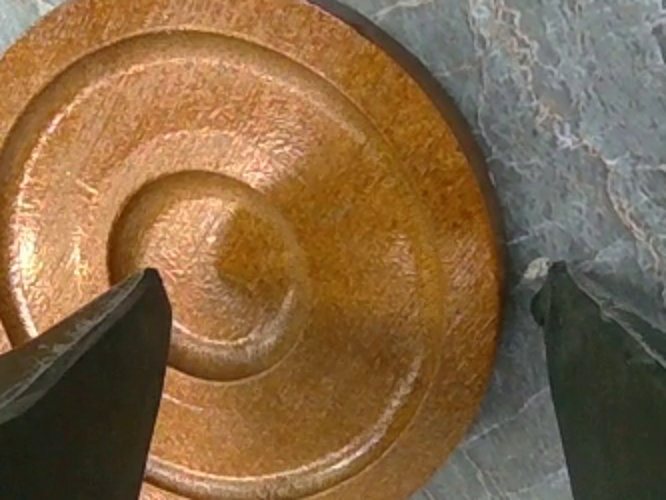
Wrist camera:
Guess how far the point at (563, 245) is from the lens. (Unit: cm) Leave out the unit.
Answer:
15.0
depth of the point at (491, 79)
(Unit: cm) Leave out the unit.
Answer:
14.5
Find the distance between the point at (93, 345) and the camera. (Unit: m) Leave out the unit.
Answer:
0.110
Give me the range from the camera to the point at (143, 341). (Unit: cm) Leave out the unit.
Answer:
13.3
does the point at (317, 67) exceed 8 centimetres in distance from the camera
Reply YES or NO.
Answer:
YES
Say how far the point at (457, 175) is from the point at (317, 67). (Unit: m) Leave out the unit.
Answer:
0.029
